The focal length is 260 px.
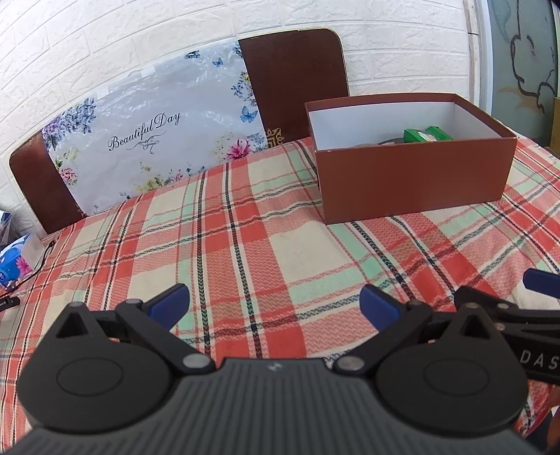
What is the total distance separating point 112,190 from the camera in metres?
0.50

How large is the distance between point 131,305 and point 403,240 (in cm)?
26.7

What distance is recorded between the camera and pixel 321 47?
43.3 centimetres

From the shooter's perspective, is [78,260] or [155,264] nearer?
[155,264]

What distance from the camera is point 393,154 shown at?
0.24 metres

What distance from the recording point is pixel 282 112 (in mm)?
500

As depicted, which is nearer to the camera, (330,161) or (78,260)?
(330,161)

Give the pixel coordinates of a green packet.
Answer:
(425,134)

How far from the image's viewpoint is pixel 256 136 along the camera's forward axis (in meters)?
0.52

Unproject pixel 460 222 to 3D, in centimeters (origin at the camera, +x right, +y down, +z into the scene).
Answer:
(23.3, -0.4, 26.5)

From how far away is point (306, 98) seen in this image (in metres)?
0.49

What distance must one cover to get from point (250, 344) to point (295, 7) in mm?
575

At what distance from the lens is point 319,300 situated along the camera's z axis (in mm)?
238

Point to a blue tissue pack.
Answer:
(18,263)

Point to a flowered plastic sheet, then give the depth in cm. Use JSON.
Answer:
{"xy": [154, 140], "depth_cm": 46.9}

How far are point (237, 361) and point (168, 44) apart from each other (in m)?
0.54

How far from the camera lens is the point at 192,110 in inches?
17.93

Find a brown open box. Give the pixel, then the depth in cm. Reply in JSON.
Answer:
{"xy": [412, 182], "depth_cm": 26.7}

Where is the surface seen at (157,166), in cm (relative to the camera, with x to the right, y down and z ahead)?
(-24.1, -12.4, 50.3)

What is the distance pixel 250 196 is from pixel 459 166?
0.30 meters

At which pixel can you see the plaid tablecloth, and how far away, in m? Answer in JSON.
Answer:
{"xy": [252, 251], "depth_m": 0.307}

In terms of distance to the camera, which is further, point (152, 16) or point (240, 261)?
point (152, 16)
